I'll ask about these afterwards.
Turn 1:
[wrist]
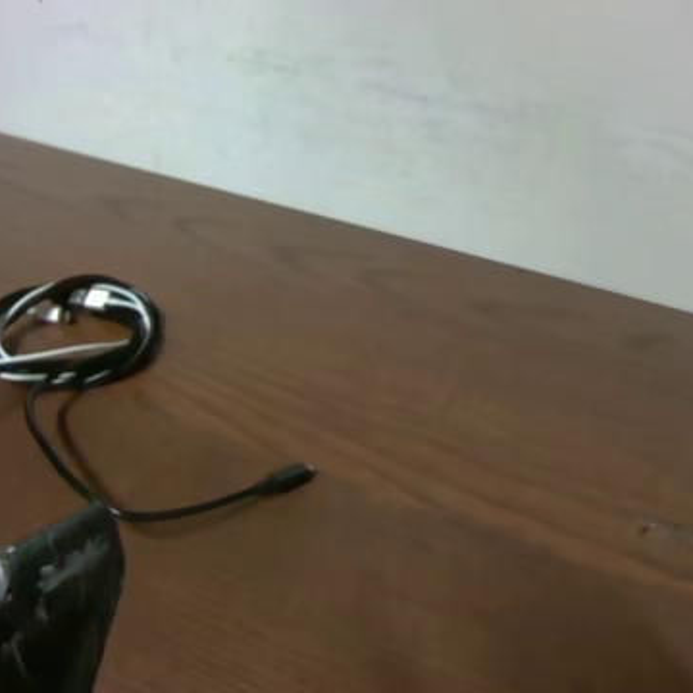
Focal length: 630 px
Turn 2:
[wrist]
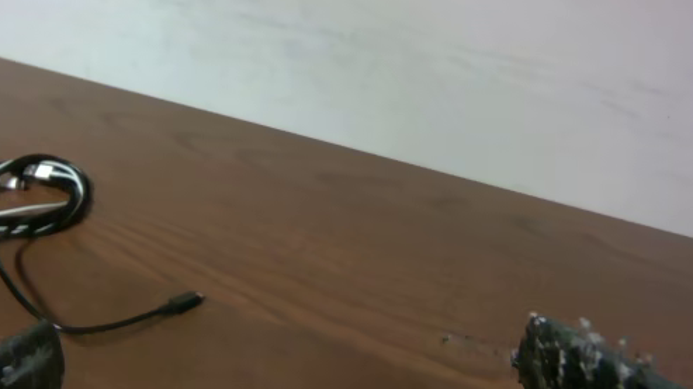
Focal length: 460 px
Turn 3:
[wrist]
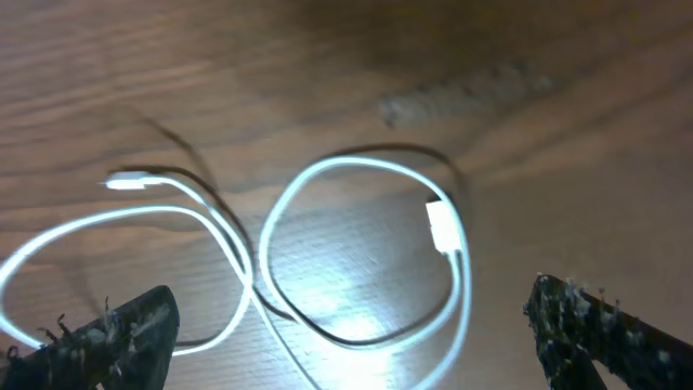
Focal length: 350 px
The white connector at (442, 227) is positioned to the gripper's right.
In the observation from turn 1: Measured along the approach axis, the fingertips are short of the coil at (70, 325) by 325 mm.
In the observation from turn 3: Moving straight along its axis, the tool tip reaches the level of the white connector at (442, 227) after 89 mm.
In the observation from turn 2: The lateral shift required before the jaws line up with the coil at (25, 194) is 245 mm to the left.
